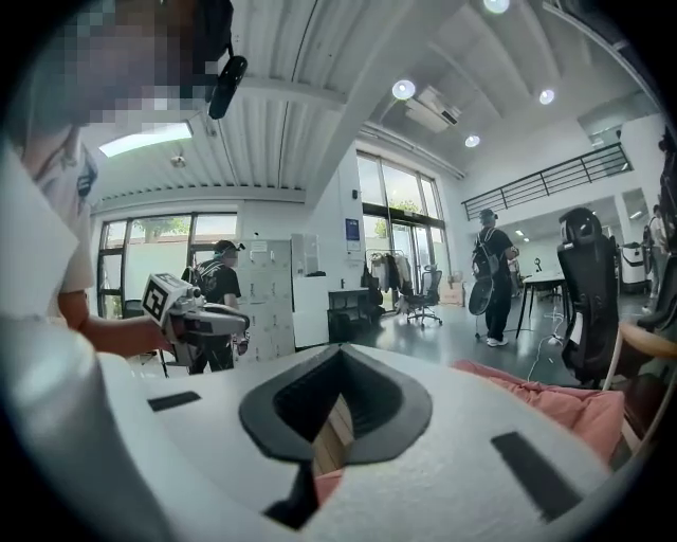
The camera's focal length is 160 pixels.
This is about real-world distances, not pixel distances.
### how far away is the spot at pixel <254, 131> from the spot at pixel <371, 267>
10 feet.

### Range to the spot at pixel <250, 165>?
6 feet.

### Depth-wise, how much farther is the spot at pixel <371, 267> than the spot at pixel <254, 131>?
7 feet.

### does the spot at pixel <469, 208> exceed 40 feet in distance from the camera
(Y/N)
N.

